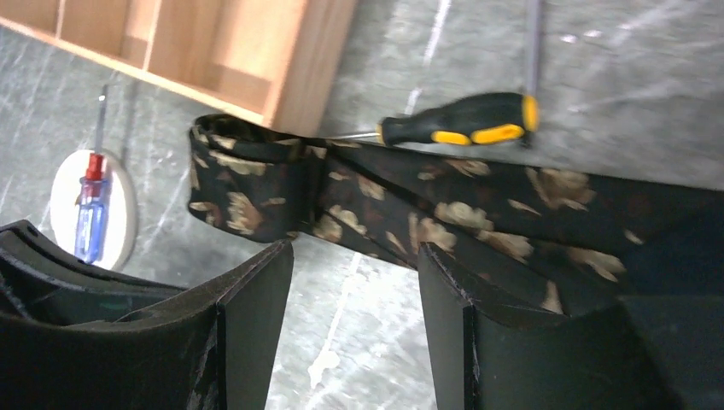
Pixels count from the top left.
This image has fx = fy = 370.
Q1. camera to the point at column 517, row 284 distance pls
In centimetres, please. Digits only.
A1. 18.8

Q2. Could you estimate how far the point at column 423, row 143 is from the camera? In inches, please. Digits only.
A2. 8.2

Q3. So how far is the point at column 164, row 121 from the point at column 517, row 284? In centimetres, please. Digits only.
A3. 30.1

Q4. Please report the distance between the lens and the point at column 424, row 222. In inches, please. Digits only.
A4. 8.2

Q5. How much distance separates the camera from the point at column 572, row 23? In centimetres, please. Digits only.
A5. 18.5

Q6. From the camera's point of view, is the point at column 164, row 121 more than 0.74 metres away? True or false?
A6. False

